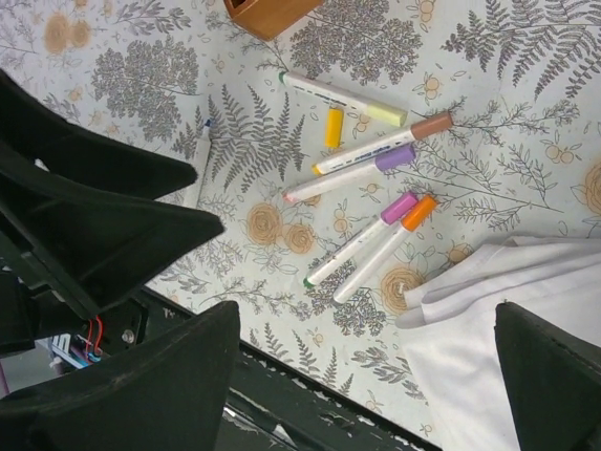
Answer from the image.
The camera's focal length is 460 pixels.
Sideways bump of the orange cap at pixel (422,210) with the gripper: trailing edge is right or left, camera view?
left
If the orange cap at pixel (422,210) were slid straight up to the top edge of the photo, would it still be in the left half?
no
